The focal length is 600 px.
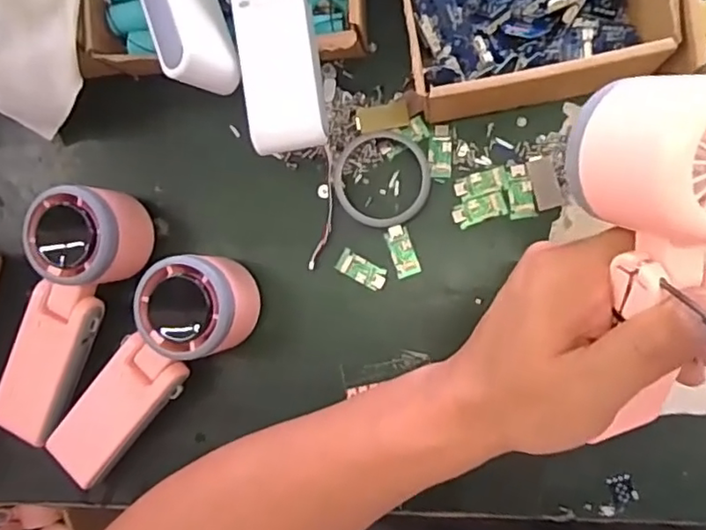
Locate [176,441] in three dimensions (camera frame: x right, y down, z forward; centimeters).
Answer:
(-11.4, 11.4, 39.0)

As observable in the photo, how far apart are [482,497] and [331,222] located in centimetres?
19.0

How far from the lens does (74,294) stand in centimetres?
37.5

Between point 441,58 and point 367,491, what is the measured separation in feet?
0.804

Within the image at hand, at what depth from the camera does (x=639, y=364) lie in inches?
8.95

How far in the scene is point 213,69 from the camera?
0.320 meters

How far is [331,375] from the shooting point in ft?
1.230

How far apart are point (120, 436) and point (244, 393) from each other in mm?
78

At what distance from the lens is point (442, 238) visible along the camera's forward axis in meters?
0.372

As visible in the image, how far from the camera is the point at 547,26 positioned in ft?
1.148

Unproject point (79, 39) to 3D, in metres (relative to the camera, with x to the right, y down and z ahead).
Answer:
(-0.163, -0.135, 0.360)

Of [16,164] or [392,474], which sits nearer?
[392,474]

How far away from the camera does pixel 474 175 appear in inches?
14.50

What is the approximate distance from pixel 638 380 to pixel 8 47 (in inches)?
15.26

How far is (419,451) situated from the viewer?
0.929 feet

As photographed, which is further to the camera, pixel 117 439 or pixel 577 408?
pixel 117 439

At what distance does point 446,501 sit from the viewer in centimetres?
36.0

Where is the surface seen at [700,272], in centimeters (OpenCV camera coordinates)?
(13.7, 0.3, 23.7)

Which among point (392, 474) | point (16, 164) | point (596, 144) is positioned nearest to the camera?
point (596, 144)

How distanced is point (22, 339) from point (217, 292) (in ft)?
0.483

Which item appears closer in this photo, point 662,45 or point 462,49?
point 662,45

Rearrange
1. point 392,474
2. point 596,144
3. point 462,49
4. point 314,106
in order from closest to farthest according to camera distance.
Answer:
1. point 596,144
2. point 392,474
3. point 314,106
4. point 462,49
